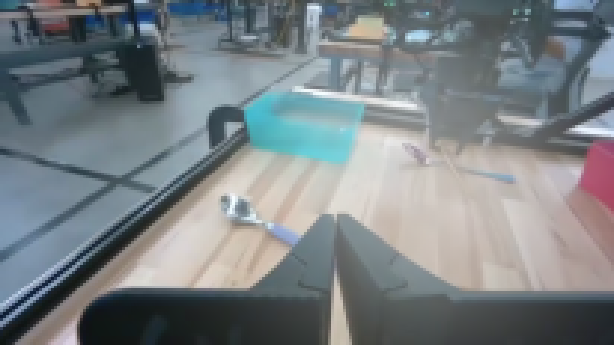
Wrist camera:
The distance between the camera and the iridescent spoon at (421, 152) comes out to 21 inches.
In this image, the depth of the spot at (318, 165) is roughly 20 inches.
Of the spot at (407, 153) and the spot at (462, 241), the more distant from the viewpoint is the spot at (407, 153).
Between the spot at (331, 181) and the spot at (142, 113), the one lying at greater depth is the spot at (142, 113).
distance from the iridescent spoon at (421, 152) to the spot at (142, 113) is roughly 116 inches
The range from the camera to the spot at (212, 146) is 24 inches.
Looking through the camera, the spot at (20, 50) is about 106 inches away.
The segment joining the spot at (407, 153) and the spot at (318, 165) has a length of 7 inches.
